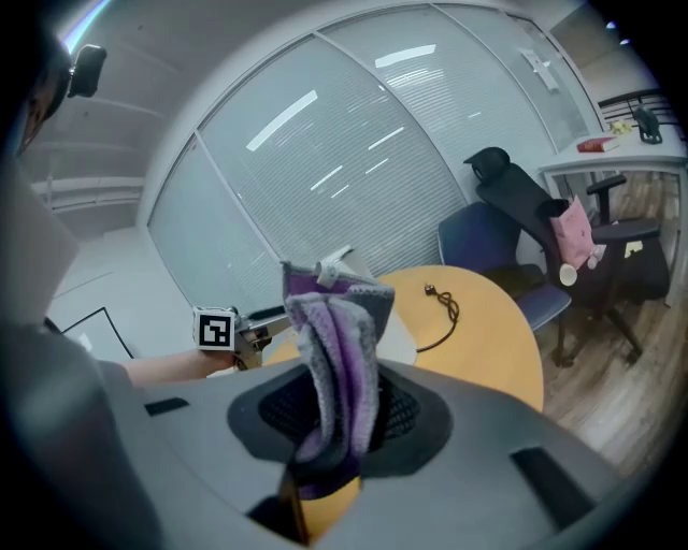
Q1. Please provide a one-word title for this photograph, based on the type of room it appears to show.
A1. Office

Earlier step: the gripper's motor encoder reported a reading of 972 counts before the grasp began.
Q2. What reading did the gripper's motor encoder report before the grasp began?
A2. The motor encoder reported a reading of 972 counts.

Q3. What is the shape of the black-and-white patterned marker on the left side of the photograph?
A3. Roughly square

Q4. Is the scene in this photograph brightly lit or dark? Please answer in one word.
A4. Bright

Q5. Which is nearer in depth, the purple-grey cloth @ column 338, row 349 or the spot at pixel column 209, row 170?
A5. The purple-grey cloth @ column 338, row 349.

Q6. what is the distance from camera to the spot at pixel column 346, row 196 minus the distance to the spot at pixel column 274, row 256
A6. Around -4.9 in.

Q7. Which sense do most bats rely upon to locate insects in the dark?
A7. Most insect-eating bats rely upon hearing, using the echoes of their own calls to locate prey.

